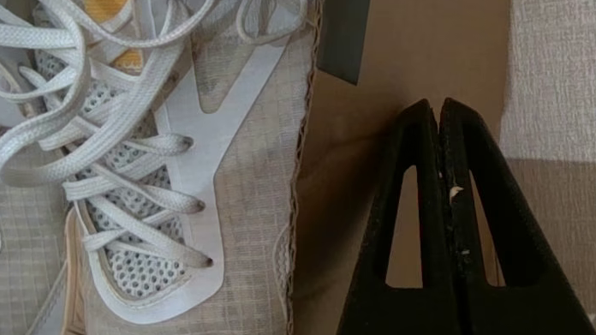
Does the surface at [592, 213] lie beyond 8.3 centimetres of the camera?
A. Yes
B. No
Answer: A. Yes
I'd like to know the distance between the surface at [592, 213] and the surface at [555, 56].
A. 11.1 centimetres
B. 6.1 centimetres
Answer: B. 6.1 centimetres
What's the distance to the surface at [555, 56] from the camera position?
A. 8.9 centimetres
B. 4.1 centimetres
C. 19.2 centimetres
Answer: C. 19.2 centimetres
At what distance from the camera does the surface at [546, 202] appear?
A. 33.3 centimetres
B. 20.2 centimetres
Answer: B. 20.2 centimetres
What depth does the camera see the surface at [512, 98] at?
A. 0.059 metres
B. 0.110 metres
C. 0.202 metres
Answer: C. 0.202 metres
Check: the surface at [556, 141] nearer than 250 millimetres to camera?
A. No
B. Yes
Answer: B. Yes
